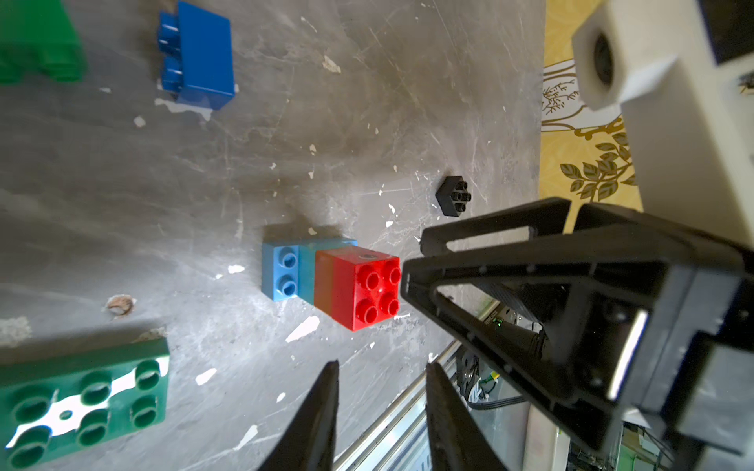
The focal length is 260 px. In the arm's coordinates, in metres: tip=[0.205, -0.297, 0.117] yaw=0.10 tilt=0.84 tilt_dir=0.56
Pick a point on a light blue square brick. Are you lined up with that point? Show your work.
Light blue square brick: pixel (281, 263)
Where the gripper would land if lowered straight down: (269, 301)
Offset right in the picture ≈ 0.004 m
Offset up in the picture ≈ 0.023 m
Picture right, in the arm's axes = (cos(yaw), sin(yaw)) = (cos(0.10), sin(0.10)) = (0.995, 0.100)
Picture up, in the arm's axes = (-sin(yaw), cos(yaw)) = (-0.100, 0.995)
Move = offset right × picture right + offset up × picture up = 0.004 × (0.995, 0.100) + 0.023 × (-0.100, 0.995) = (0.002, 0.023) m
New position = tip + move = (0.205, -0.297) + (0.002, 0.023) = (0.207, -0.274) m
Distance to move = √(0.002² + 0.023²) = 0.023 m
Lined up (within 0.02 m)? 0.023 ≥ 0.02, so no
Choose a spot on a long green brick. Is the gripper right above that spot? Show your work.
Long green brick: pixel (74, 401)
Where the gripper would land if lowered straight down: (269, 301)
Offset right in the picture ≈ -0.081 m
Offset up in the picture ≈ -0.014 m
Picture right, in the arm's axes = (cos(yaw), sin(yaw)) = (cos(0.10), sin(0.10)) = (0.995, 0.100)
Picture up, in the arm's axes = (-sin(yaw), cos(yaw)) = (-0.100, 0.995)
Move = offset right × picture right + offset up × picture up = -0.081 × (0.995, 0.100) + (-0.014) × (-0.100, 0.995) = (-0.079, -0.022) m
New position = tip + move = (0.205, -0.297) + (-0.079, -0.022) = (0.126, -0.319) m
Distance to move = √((-0.079)² + (-0.022)²) = 0.082 m
Lined up (within 0.02 m)? 0.082 ≥ 0.02, so no
